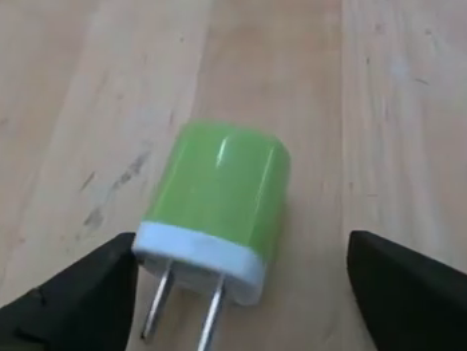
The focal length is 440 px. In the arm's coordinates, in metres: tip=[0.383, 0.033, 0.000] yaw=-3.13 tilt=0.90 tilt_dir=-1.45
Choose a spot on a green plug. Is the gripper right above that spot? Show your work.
Green plug: at (214, 205)
Where the gripper would land: (241, 246)
Error right in the picture ≈ -0.004 m
Error up in the picture ≈ -0.002 m
Picture right, in the arm's axes = (cos(yaw), sin(yaw)) = (cos(-3.13), sin(-3.13)) = (-1.000, -0.012)
Picture up, in the arm's axes = (-sin(yaw), cos(yaw)) = (0.012, -1.000)
Move = error right × picture right + error up × picture up = -0.004 × (-1.000, -0.012) + (-0.002) × (0.012, -1.000) = (0.004, 0.002) m
Goal = tip + move = (0.383, 0.033) + (0.004, 0.002) = (0.387, 0.035) m
Length of the move = √(0.004² + 0.002²) = 0.004 m
Lined up (within 0.02 m)? 0.004 < 0.02, so yes
